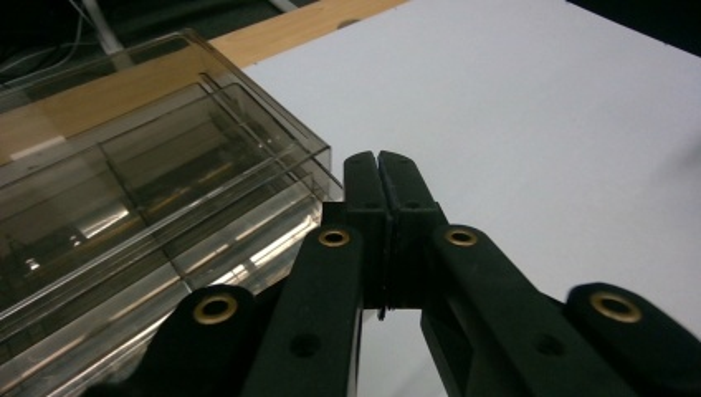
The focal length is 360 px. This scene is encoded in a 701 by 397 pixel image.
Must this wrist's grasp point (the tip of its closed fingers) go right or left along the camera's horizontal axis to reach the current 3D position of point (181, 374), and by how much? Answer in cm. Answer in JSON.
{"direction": "left", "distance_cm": 3.4}

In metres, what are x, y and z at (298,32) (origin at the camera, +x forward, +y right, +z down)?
(0.437, -0.064, -0.204)

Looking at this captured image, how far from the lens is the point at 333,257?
72 millimetres

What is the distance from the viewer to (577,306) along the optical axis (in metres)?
0.061

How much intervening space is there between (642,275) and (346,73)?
300 millimetres

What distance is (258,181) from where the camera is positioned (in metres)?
0.154

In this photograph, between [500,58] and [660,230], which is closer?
[660,230]

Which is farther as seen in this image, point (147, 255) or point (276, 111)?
point (276, 111)

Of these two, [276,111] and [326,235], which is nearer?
[326,235]

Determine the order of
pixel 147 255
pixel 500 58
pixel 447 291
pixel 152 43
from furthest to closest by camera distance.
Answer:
pixel 500 58 > pixel 152 43 > pixel 147 255 > pixel 447 291

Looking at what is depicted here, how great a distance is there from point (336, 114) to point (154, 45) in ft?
0.531

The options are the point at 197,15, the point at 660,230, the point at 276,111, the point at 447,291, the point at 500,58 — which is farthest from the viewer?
the point at 197,15

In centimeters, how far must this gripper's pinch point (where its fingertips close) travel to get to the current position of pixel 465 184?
19.7

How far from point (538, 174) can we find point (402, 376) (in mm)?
199

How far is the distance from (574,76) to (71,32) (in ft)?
5.987

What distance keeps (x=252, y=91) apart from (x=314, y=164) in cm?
5.6

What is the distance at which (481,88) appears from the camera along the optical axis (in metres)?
0.363

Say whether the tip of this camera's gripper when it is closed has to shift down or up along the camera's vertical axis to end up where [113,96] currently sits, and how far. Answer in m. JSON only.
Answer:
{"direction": "up", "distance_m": 0.063}

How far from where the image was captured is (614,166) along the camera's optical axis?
30.6 cm

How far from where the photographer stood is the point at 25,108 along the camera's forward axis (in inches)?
7.67

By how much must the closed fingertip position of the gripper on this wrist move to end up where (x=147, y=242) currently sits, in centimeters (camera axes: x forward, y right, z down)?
(2.5, -8.8, 1.5)

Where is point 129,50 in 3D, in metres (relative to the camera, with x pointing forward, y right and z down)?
(0.200, -0.124, -0.083)

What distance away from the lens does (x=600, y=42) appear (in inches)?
16.44

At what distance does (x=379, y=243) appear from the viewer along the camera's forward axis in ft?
0.288

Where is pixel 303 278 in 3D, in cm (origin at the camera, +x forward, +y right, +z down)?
(6.6, -0.9, 1.5)

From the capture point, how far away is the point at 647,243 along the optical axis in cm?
26.1

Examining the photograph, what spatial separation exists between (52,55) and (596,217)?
1.854 metres
